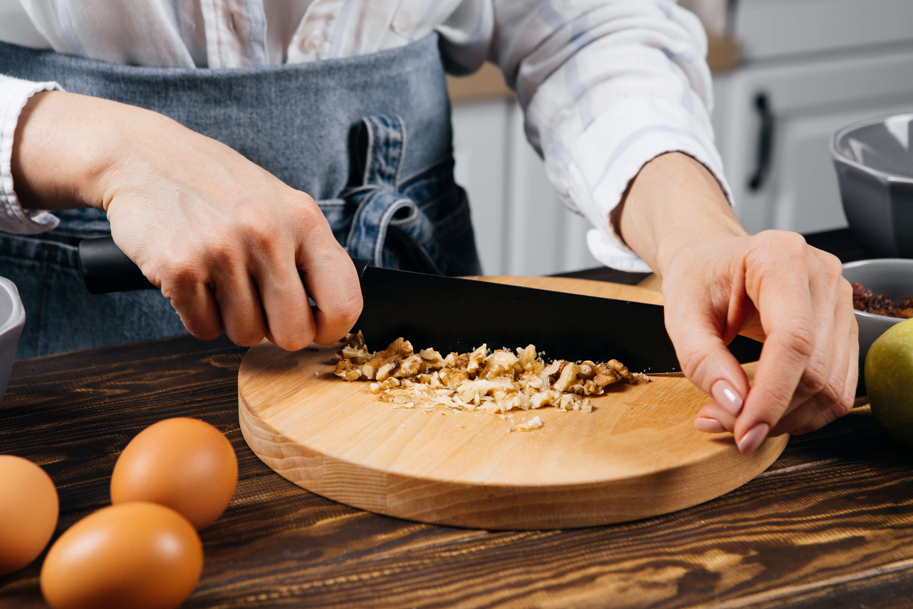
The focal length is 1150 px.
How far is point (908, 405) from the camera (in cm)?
54.4
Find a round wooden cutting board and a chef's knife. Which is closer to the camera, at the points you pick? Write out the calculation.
Round wooden cutting board: pixel (489, 446), depth ≈ 54.9 cm
Chef's knife: pixel (472, 315), depth ≈ 64.9 cm
Comparison: 54.9 < 64.9
Closer: round wooden cutting board
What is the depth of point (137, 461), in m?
0.479
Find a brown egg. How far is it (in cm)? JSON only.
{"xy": [178, 469], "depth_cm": 47.8}
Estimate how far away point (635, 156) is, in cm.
69.8
